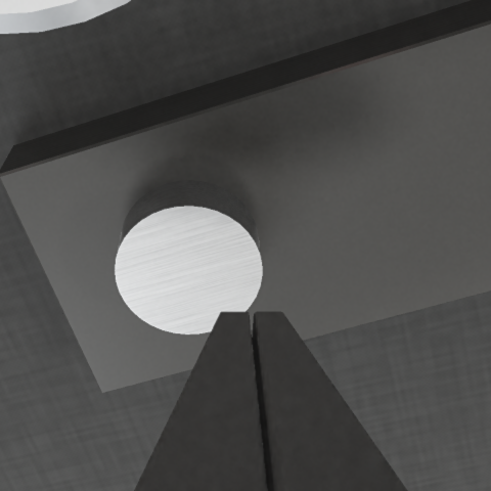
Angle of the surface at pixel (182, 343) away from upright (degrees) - 90°
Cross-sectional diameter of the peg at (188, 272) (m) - 0.03 meters
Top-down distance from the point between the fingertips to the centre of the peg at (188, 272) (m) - 0.01 meters
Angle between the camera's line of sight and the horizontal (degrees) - 62°
